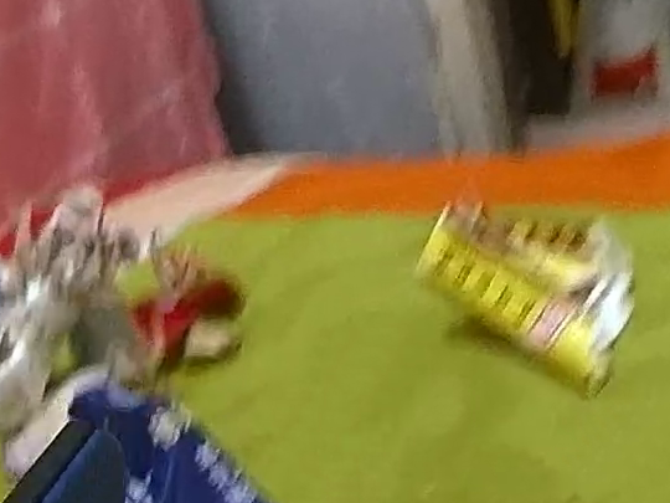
To tow the yellow wrapper toward the nearer side edge of the picture, do you pull it left? no
For someone facing the lens head-on, which arm, left or right, could reach the yellow wrapper without crossing their body? left
